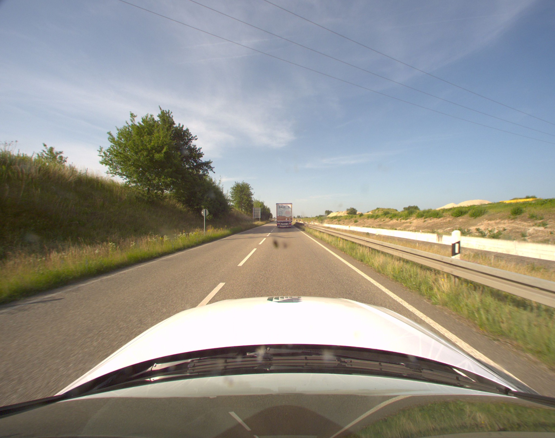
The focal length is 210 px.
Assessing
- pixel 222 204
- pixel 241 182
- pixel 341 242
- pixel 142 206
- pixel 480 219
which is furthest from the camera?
pixel 241 182

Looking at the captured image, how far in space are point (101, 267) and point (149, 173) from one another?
53.1 feet

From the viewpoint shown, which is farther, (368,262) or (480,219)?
(480,219)

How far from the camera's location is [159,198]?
20123 mm

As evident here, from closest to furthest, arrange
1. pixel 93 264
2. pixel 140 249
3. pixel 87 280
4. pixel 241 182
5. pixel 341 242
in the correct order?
1. pixel 87 280
2. pixel 93 264
3. pixel 140 249
4. pixel 341 242
5. pixel 241 182

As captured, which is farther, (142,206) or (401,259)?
(142,206)

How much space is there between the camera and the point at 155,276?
5.85 metres

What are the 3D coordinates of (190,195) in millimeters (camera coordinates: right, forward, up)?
(-12249, 28115, 3031)

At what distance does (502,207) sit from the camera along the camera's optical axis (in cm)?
4814

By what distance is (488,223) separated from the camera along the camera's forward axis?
148 ft

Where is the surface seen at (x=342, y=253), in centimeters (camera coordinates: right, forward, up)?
(262, 886, -152)

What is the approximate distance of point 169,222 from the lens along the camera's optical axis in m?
18.6

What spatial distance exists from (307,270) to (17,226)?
11.1 metres

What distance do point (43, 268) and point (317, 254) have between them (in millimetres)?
8334

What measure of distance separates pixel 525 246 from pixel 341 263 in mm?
35419

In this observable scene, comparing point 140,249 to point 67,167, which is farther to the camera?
point 67,167

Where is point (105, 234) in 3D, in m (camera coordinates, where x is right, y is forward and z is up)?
(-9.46, 11.15, -0.86)

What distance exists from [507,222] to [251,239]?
5412 centimetres

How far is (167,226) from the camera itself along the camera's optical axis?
17.6m

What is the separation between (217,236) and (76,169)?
10566 millimetres

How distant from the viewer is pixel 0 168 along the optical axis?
10.7 meters

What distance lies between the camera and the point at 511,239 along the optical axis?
31.1 metres

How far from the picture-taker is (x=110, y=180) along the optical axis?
59.9 feet
